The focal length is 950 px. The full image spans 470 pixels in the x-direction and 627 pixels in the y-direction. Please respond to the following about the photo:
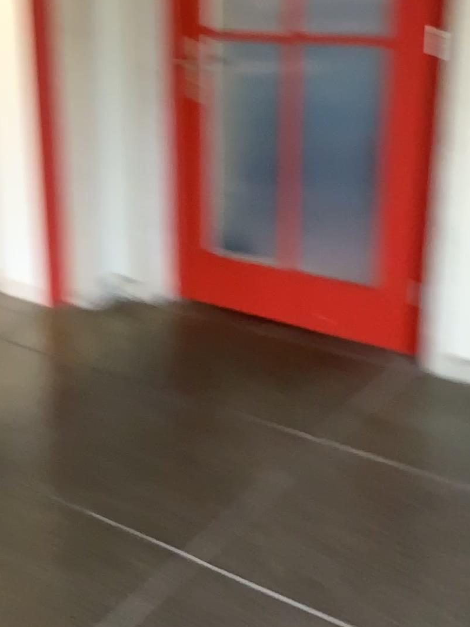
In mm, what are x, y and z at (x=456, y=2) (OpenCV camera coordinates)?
(692, -972, 2932)

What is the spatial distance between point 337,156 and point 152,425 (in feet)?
3.90

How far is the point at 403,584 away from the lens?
2279mm

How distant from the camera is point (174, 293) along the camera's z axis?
3969mm

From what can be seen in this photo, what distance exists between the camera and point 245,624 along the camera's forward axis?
2.15m

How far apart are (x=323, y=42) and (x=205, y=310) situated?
3.97 feet

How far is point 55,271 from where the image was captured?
12.7 ft

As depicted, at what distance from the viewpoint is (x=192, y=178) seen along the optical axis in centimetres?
375

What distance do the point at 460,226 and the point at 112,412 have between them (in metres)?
1.28

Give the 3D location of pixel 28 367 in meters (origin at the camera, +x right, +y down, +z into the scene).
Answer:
(-0.74, 0.20, 3.37)

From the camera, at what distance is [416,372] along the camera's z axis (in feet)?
11.0

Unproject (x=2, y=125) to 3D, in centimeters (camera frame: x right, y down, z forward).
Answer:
(-95, -76, 377)

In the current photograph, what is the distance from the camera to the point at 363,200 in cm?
342

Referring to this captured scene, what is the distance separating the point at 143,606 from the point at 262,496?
53 centimetres

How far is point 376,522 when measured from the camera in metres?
2.50

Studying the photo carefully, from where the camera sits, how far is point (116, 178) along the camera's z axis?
3.78m
